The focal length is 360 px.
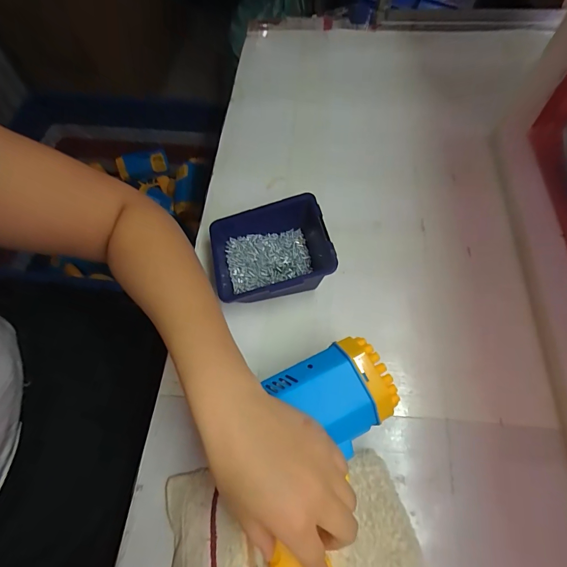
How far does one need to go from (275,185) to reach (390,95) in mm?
287

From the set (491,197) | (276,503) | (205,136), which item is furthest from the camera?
(205,136)

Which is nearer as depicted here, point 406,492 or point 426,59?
point 406,492

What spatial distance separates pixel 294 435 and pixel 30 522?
0.292 metres

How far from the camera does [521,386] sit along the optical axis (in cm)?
35.6

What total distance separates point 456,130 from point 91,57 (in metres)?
1.259

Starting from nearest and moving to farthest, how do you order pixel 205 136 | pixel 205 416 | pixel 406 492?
pixel 205 416 → pixel 406 492 → pixel 205 136

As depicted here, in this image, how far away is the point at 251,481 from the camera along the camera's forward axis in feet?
0.715

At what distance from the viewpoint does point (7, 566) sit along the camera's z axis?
31.5 cm

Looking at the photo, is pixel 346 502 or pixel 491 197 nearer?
pixel 346 502

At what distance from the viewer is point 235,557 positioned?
277 millimetres

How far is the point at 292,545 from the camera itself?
215 mm

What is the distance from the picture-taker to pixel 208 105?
1.036 metres

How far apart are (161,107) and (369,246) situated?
0.976 meters

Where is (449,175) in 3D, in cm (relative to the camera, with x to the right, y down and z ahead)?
(22.4, -14.5, 48.4)

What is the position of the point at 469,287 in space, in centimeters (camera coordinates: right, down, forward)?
(21.4, 0.5, 41.3)

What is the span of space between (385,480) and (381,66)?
62.9 centimetres

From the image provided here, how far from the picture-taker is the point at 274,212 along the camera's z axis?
0.417 metres

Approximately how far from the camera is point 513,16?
2.134 feet

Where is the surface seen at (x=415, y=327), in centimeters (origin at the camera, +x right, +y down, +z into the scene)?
(14.6, 4.9, 39.6)

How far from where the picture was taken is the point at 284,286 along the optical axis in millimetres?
359

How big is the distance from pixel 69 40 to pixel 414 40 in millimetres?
1151

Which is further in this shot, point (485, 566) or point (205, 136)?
point (205, 136)
